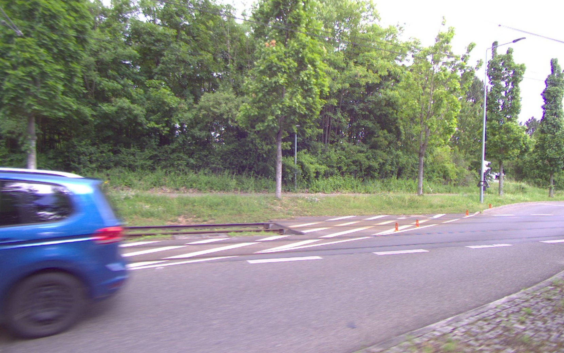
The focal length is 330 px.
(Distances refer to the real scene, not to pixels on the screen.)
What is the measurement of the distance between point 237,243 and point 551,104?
3848 cm

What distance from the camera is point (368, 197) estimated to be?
18.2m

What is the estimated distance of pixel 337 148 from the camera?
23669 mm

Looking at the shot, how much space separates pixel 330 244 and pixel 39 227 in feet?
20.7

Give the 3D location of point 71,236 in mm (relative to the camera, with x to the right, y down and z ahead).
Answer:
(-2143, 590, 3375)

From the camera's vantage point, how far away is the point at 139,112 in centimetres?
1748

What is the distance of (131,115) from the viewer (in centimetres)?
1716

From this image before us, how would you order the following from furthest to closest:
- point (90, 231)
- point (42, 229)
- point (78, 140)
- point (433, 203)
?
point (433, 203)
point (78, 140)
point (90, 231)
point (42, 229)

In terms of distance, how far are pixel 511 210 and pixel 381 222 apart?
10941 millimetres

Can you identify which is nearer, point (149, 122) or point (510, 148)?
point (149, 122)

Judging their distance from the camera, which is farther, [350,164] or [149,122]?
[350,164]

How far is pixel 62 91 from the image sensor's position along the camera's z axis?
12.9 meters

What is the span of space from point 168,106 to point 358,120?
13202 millimetres

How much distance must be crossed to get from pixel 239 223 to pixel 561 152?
115 ft

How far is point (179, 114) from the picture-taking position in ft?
59.3

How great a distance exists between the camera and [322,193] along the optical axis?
18.1 meters

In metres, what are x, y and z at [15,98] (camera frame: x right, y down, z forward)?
(-8.71, -2.44, 10.93)

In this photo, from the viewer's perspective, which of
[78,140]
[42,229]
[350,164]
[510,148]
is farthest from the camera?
[510,148]

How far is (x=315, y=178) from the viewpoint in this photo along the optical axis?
22004mm

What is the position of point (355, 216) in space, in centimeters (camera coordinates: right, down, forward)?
(307, 163, 1399)

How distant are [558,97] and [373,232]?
1402 inches

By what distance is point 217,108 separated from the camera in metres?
17.6
